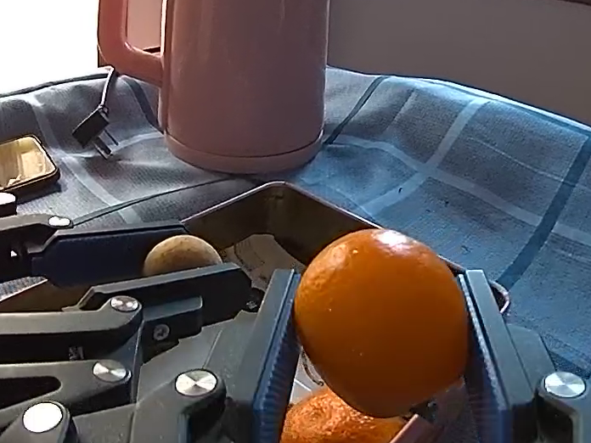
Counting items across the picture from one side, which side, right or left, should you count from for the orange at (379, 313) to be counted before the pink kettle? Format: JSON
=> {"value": "right"}
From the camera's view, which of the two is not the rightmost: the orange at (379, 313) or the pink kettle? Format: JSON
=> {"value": "the pink kettle"}
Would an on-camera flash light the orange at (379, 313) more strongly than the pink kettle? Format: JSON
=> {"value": "yes"}
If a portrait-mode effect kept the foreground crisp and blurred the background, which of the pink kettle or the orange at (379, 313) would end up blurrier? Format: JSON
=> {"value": "the pink kettle"}
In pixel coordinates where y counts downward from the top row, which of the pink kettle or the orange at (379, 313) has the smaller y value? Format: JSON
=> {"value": "the pink kettle"}
